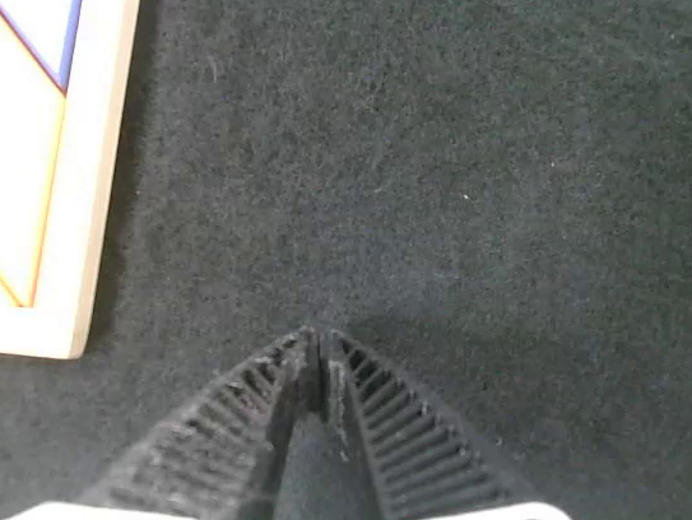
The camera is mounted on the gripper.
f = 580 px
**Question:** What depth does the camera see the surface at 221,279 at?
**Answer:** 14.0 cm

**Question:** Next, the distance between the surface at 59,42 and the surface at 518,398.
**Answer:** 14.1 cm

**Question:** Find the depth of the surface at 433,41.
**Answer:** 14.6 cm

